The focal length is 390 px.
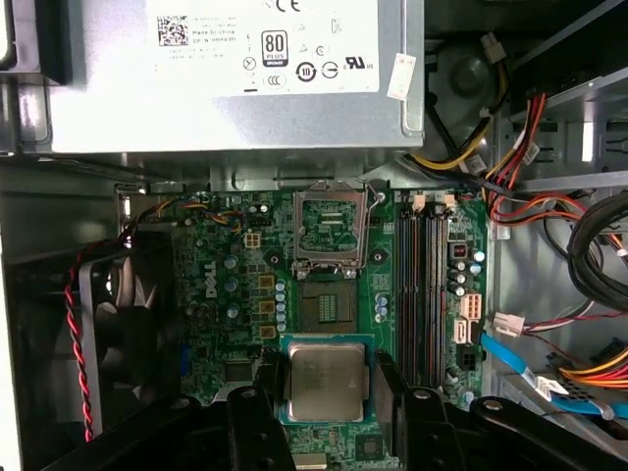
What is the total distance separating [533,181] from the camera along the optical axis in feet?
0.805

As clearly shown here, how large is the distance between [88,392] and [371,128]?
13.6cm

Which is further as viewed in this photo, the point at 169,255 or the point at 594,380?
the point at 594,380

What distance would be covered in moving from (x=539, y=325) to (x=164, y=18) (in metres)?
0.294

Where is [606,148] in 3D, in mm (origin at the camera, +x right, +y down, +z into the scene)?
(220, -70, 287)

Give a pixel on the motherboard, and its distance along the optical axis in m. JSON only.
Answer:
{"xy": [221, 294], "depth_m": 0.282}

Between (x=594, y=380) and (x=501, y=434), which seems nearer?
(x=501, y=434)

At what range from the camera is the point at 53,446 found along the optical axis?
14.1 cm

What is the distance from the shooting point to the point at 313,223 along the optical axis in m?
0.279

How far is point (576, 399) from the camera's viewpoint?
248 millimetres

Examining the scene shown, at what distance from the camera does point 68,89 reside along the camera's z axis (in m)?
0.130

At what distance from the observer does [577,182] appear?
0.206 m

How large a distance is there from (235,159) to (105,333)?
0.094 metres

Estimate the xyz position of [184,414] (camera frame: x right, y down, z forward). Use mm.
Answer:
(-31, 42, 95)

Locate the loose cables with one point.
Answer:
(549,196)

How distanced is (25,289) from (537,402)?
298mm

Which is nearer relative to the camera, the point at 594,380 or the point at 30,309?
the point at 30,309

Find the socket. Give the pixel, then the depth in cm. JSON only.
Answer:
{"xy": [327, 302], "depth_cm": 28.4}

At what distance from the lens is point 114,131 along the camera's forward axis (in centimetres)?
13.2

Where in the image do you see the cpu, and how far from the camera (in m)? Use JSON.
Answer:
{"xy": [327, 380], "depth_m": 0.156}

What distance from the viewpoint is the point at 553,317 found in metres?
0.310
